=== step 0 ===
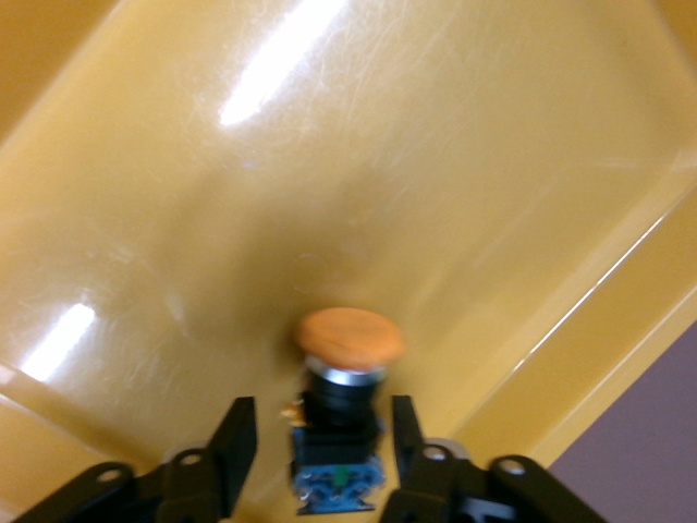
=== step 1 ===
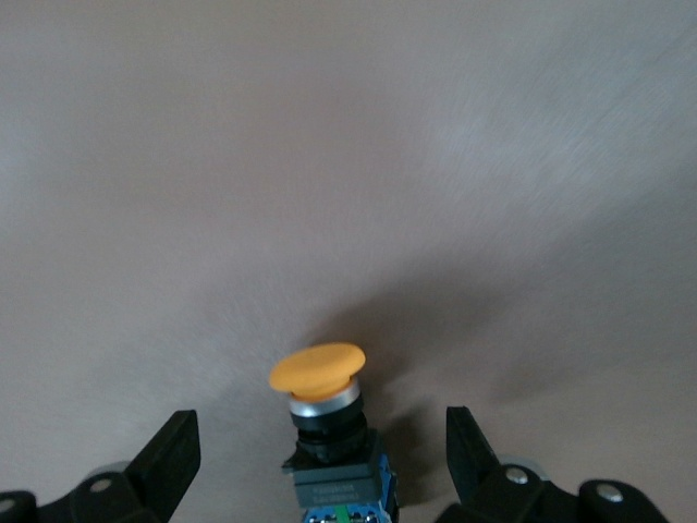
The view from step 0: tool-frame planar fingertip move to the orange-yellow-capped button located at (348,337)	Right: 1.0 centimetres and up: 3.4 centimetres.
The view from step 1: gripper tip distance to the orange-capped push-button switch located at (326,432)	0.6 centimetres.
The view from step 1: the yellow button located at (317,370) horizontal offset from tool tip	Left: 0.2 centimetres.
